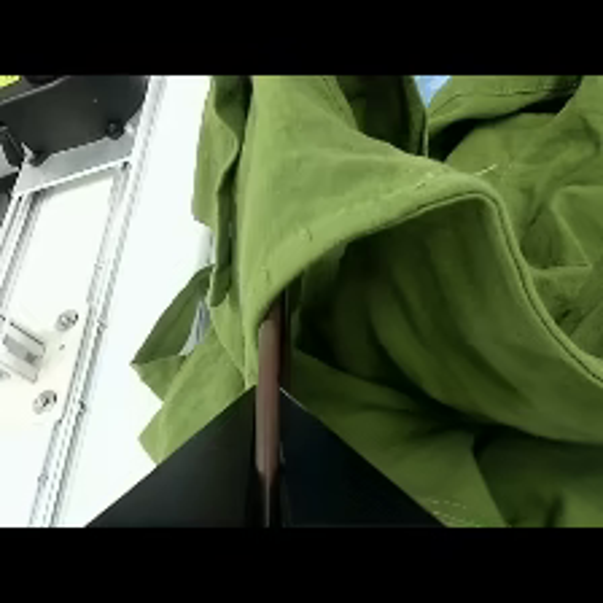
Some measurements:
the spot at pixel (119, 289)/the spot at pixel (488, 442) closer to camera: the spot at pixel (488, 442)
the spot at pixel (383, 391)/the spot at pixel (138, 259) closer to camera: the spot at pixel (383, 391)
the spot at pixel (510, 388)/the spot at pixel (60, 510) closer to camera: the spot at pixel (510, 388)
distance from the spot at pixel (488, 442) to the spot at pixel (138, 259): 36 cm
the spot at pixel (106, 152) range from camera: 63 cm
true distance the spot at pixel (106, 152) to the spot at pixel (60, 510): 37 cm
d(the spot at pixel (510, 388), the spot at pixel (383, 391)): 6 cm
